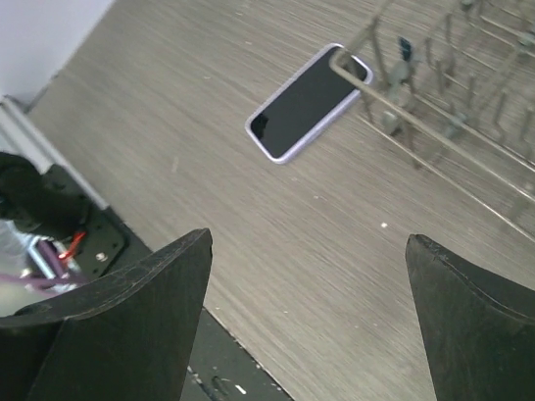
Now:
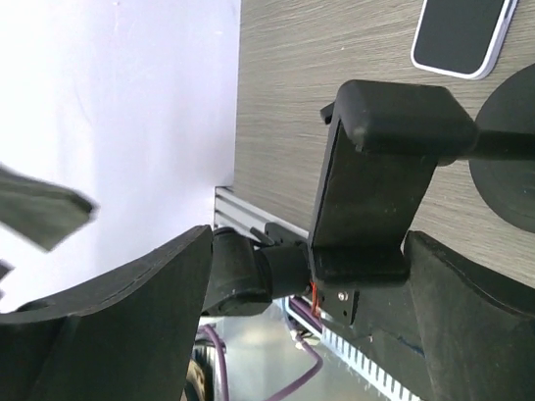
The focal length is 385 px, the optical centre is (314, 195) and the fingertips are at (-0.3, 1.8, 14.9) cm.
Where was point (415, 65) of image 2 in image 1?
[246, 128]
